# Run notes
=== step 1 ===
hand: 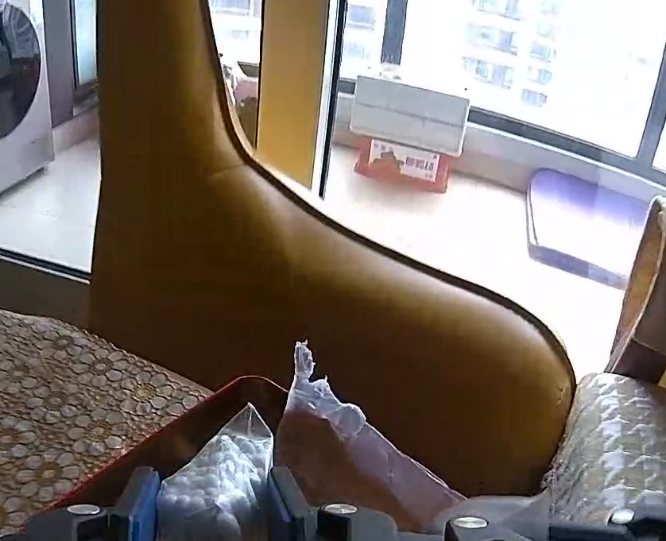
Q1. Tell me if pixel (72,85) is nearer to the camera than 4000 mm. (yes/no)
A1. yes

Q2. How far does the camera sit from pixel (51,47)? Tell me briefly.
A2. The depth is 1807 mm.

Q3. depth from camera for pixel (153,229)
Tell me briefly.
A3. Roughly 675 mm from the viewpoint.

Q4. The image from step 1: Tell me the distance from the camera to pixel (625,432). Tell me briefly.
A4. Roughly 522 mm.

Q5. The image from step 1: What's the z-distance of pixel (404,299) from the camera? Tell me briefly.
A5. About 630 mm.

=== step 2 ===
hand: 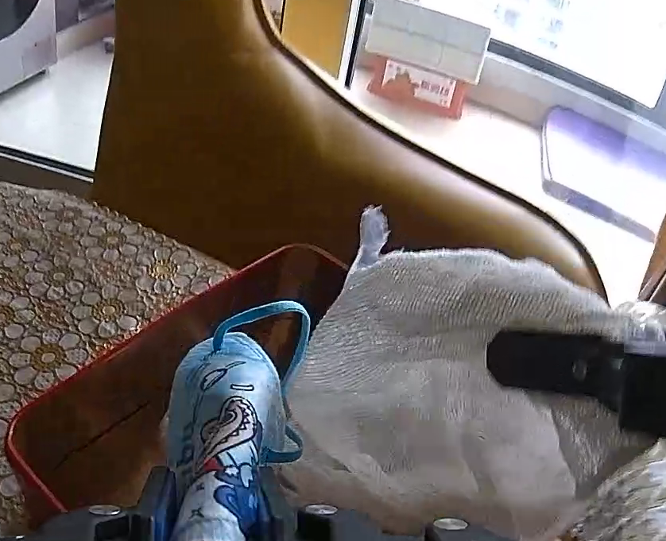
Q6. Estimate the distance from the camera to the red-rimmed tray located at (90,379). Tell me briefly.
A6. 215 mm.

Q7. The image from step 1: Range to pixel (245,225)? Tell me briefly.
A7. Somewhere near 646 mm.

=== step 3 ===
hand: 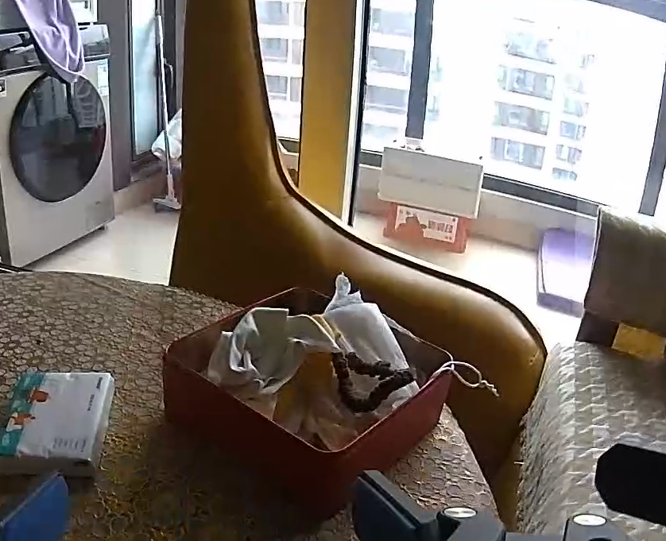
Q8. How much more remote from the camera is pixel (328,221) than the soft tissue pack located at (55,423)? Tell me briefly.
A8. It's 523 mm deeper.

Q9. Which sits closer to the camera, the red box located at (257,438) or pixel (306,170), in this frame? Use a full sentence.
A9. The red box located at (257,438) is closer to the camera.

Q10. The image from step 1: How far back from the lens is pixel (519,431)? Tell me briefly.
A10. Estimated at 610 mm.

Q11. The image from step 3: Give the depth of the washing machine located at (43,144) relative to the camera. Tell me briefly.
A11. Approximately 1782 mm.

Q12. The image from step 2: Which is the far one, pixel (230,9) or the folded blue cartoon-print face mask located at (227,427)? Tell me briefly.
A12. That's pixel (230,9).

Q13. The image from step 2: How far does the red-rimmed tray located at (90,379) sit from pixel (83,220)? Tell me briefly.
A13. Around 197 mm.

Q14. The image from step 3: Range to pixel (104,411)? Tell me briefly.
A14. It's roughly 443 mm from the lens.

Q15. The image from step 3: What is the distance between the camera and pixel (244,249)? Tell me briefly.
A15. About 914 mm from the camera.

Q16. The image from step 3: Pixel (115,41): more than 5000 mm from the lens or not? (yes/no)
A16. no

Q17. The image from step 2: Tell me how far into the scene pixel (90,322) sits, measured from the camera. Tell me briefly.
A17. I'd say 312 mm.

